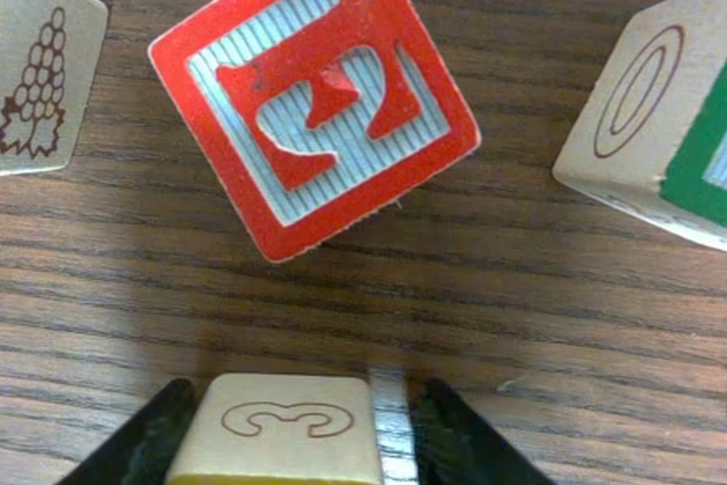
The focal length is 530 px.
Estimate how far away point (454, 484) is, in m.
0.07
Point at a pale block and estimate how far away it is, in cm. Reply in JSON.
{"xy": [277, 458], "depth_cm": 7.3}
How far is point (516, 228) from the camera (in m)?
0.09
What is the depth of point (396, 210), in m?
0.09
